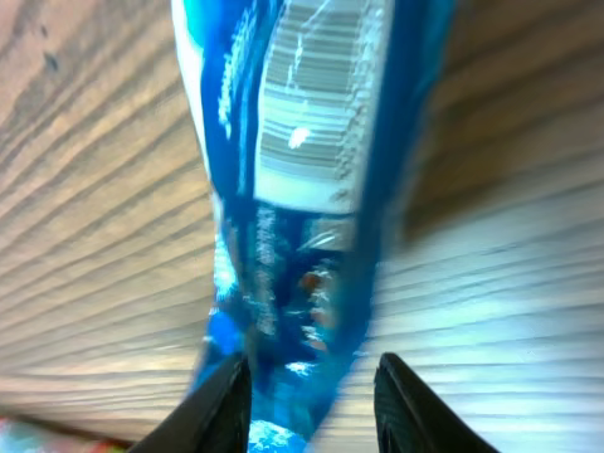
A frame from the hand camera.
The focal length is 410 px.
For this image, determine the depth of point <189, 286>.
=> 14.3 cm
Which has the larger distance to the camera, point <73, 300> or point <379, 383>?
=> Point <73, 300>
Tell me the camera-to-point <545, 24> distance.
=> 7.7 cm
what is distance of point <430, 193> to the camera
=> 10.0 cm
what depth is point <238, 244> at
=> 9.9 cm
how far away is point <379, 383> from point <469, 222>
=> 4.5 cm
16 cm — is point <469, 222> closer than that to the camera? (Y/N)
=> Y
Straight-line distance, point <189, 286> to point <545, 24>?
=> 12.4 cm
